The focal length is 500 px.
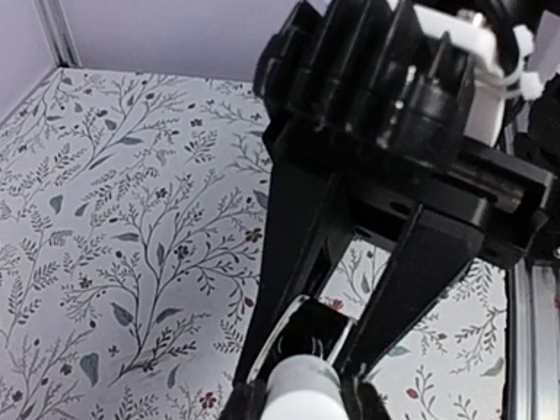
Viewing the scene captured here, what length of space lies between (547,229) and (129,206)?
1.488 feet

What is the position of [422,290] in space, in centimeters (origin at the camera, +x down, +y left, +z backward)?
(2.4, -4.0, -13.7)

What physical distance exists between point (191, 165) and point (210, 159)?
0.078ft

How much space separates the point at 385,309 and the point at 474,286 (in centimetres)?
34.5

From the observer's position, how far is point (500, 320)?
0.418 meters

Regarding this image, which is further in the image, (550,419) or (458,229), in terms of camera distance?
(550,419)

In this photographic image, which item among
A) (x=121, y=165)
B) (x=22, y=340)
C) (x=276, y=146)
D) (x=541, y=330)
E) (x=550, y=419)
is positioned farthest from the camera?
(x=121, y=165)

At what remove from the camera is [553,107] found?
1.318 feet

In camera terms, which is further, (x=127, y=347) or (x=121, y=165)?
(x=121, y=165)

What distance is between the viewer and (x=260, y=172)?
569 millimetres

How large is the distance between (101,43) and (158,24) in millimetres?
129

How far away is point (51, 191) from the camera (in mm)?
572

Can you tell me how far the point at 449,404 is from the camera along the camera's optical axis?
14.71 inches

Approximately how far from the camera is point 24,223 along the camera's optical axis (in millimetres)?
538

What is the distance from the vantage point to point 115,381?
409mm

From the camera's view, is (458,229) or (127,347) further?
(127,347)

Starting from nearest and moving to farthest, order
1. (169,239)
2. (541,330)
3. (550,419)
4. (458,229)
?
(458,229)
(550,419)
(541,330)
(169,239)

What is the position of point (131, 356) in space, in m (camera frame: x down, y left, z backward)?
(0.134, 0.133, -0.425)

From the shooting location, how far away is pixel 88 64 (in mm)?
832

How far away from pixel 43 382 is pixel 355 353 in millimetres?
376

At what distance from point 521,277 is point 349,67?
17.40 inches

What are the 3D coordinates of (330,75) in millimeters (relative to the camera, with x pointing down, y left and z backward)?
(-21, -8, -74)

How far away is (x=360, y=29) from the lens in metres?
0.071
